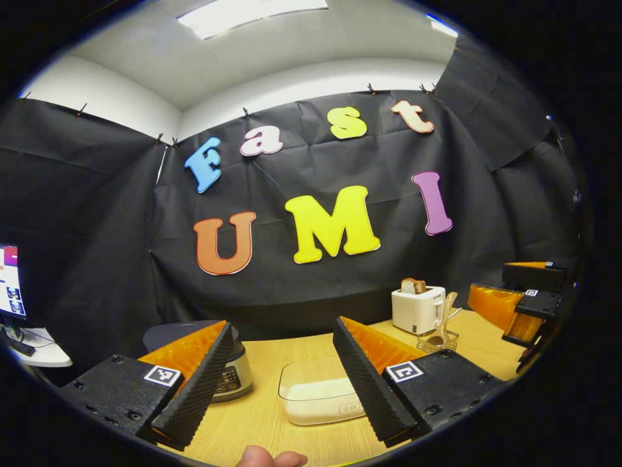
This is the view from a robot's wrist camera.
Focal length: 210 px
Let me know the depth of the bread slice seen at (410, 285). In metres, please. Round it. 0.58
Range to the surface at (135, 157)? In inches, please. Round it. 30
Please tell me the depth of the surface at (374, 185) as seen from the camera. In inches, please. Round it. 29
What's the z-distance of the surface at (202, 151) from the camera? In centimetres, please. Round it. 95
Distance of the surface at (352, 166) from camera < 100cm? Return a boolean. True
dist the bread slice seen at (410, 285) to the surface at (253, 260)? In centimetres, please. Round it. 58
